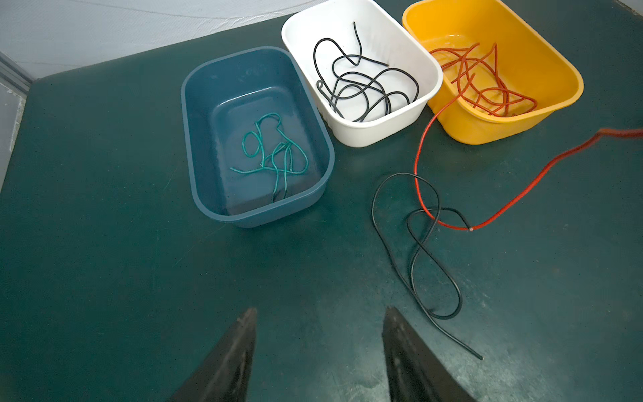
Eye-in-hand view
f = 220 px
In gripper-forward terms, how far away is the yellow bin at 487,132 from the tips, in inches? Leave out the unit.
9.0

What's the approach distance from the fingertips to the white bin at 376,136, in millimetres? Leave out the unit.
244

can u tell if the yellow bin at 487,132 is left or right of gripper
right

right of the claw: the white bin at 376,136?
yes

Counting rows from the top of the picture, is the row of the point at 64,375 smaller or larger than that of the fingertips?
larger

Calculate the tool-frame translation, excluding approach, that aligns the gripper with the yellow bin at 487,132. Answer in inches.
8.9 right, then 0.9 up

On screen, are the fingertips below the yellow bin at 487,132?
yes

